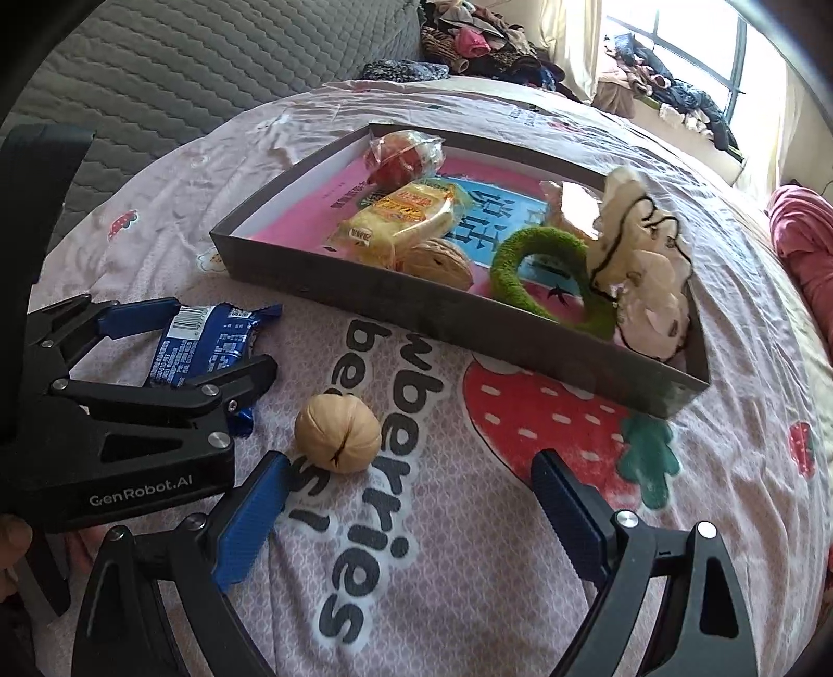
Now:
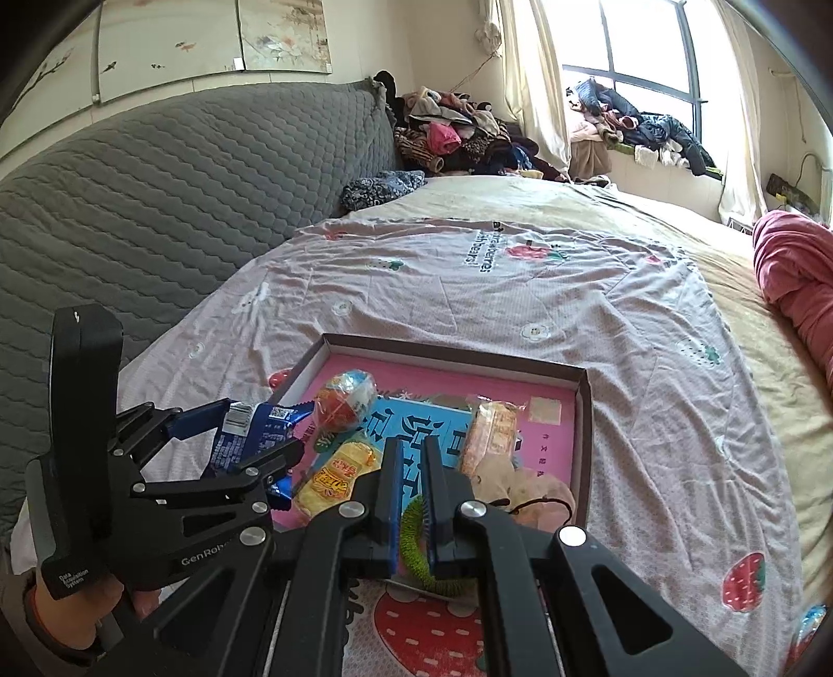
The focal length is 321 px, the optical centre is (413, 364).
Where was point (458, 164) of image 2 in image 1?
[482, 70]
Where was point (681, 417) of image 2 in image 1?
[727, 277]
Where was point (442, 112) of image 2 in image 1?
[474, 21]
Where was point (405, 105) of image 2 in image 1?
[436, 10]
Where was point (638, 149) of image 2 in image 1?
[665, 106]
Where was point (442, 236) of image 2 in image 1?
[479, 101]
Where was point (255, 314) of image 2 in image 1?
[275, 131]
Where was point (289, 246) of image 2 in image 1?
[309, 94]
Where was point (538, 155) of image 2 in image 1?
[563, 82]
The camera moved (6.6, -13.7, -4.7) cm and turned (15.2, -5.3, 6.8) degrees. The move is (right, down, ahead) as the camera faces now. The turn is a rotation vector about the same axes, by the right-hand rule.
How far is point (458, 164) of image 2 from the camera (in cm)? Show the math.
Match in image 1: (482, 70)
Lens distortion: too large to triangulate
Depth by eye ≈ 141.4 cm
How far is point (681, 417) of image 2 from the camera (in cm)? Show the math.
Match in image 1: (727, 277)
Lens distortion: too large to triangulate
Depth by eye ≈ 24.4 cm
